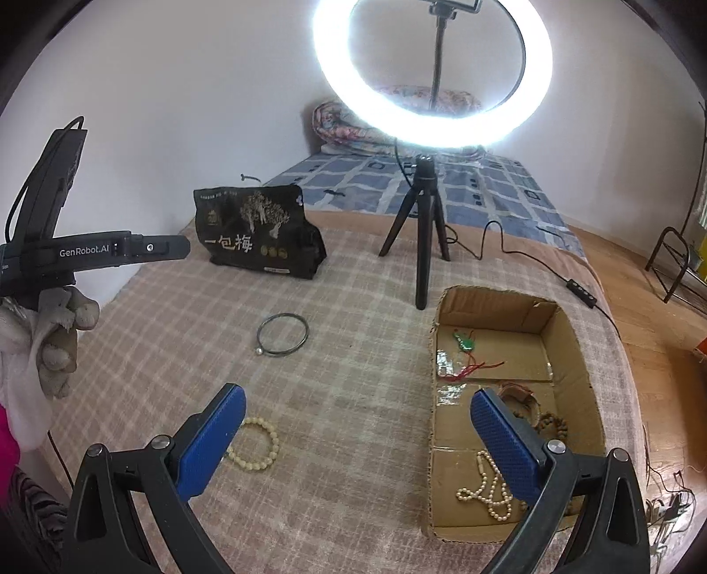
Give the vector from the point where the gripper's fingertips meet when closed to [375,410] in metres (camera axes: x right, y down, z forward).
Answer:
(0.019, 0.069, 0.135)

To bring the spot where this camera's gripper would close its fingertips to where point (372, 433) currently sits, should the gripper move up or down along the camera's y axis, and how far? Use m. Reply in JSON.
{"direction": "down", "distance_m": 0.088}

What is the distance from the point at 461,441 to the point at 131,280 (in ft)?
2.187

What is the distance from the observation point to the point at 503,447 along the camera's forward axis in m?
0.074

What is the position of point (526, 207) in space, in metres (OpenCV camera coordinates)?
(0.528, -0.308, 0.677)

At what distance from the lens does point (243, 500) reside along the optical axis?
19.6 centimetres

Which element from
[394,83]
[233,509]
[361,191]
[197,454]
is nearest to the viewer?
[197,454]

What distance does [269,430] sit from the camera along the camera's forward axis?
0.246 metres

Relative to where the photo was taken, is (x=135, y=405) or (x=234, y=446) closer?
(x=234, y=446)

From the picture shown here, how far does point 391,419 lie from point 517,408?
0.463ft

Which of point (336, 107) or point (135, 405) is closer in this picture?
point (135, 405)

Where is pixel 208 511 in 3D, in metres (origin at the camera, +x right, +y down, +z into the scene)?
(-0.145, 0.202, 0.181)

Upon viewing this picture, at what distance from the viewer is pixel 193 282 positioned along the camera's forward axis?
429 millimetres

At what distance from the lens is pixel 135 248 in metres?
0.127

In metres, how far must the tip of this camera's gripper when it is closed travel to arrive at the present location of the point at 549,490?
0.099

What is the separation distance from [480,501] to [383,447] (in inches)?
4.35

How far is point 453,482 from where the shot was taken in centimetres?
19.9

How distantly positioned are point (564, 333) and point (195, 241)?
2.314 ft

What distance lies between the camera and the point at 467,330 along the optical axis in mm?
324

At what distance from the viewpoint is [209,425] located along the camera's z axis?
0.076 meters

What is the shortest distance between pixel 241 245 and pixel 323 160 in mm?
760

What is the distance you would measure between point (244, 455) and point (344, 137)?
1.133 m

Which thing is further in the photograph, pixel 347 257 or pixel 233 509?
pixel 347 257

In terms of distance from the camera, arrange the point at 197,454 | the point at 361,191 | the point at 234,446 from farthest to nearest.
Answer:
the point at 361,191 > the point at 234,446 > the point at 197,454

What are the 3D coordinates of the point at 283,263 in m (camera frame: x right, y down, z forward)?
(-0.111, -0.067, 0.407)

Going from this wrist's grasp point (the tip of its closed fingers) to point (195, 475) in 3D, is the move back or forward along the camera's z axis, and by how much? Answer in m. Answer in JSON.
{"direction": "back", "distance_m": 0.068}

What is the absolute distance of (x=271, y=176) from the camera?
34.87 inches
